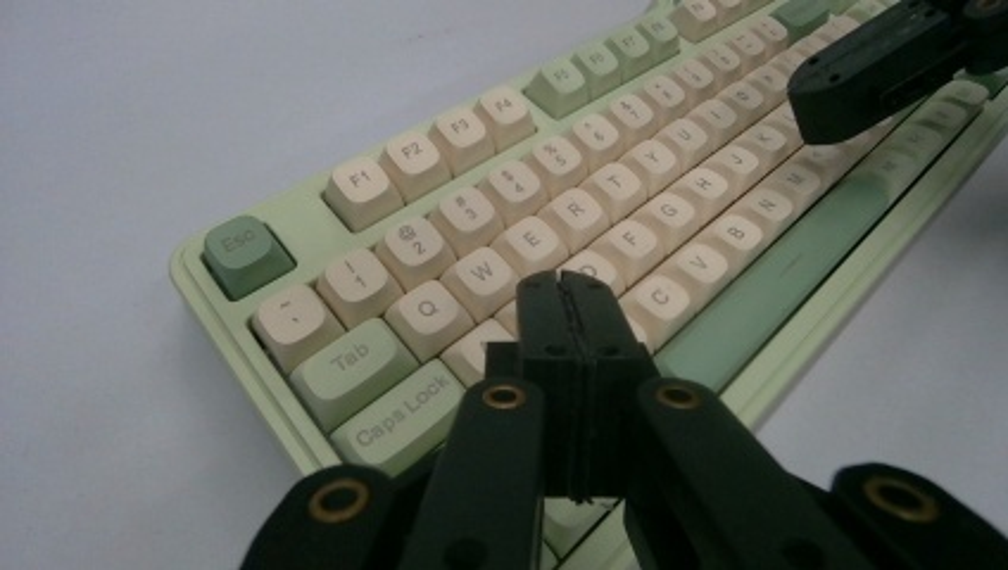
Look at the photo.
Prompt: How far should the jaws open to grab the Esc key at (x=246, y=252) in m? A rough figure will do. Number only.
Response: 0.02

Prompt: how far away is the Esc key at (x=246, y=252) from the camera in this shot
(Unit: m) A rough figure will do. Number only.
Response: 0.14

